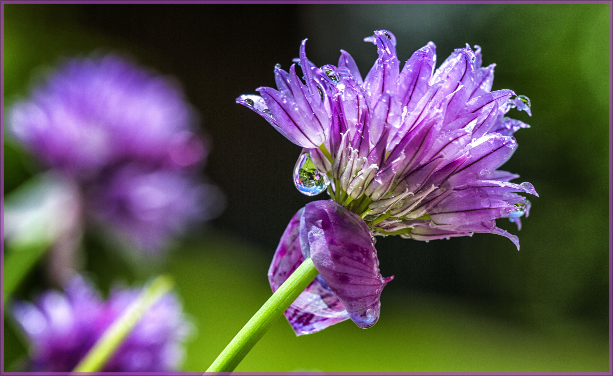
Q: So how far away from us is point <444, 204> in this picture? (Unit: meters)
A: That's 0.080 m.
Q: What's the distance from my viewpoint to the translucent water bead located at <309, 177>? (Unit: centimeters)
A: Approximately 8.5 cm.
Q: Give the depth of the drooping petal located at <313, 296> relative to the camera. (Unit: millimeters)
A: 82 mm.
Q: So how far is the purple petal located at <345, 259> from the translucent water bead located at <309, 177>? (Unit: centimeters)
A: Roughly 1.4 cm.
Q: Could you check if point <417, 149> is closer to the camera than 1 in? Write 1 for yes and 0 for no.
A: 0
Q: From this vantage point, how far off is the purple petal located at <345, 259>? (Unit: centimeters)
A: Maybe 7.5 cm.
